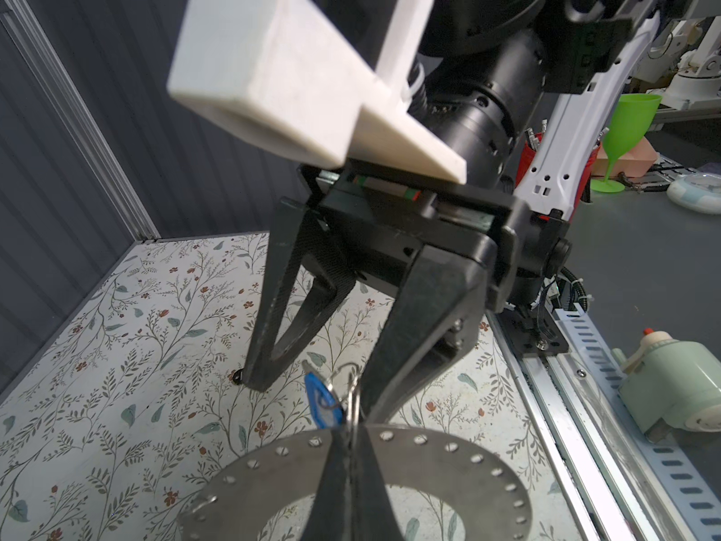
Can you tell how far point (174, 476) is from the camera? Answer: About 330 mm.
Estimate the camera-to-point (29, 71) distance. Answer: About 509 mm.
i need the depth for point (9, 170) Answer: About 471 mm.
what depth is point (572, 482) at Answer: About 308 mm.
